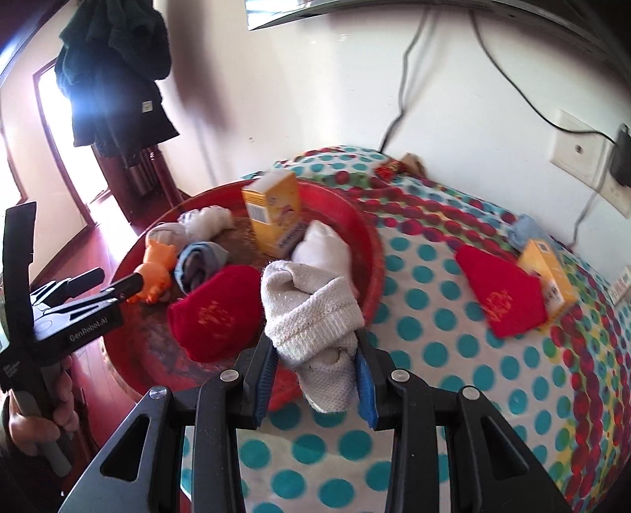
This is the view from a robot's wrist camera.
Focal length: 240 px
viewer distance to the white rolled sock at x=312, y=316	10cm
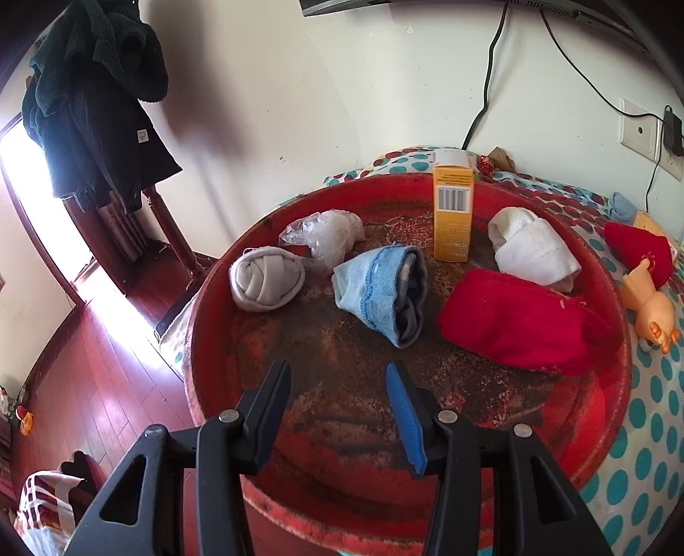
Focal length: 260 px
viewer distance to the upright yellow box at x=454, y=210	18cm
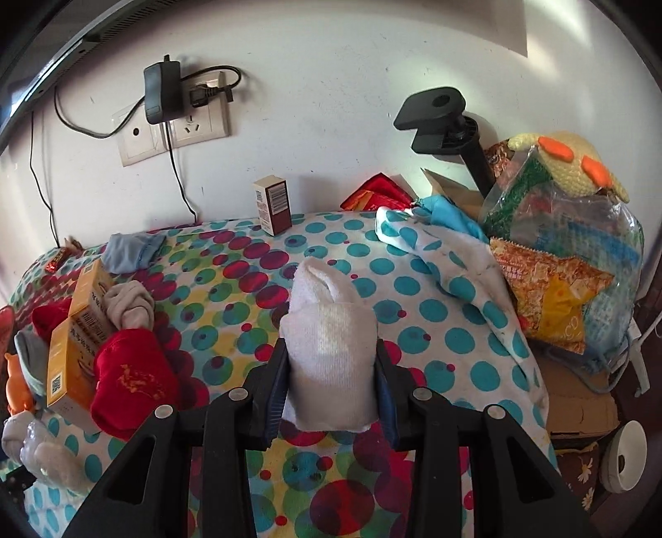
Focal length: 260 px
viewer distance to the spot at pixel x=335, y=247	27cm
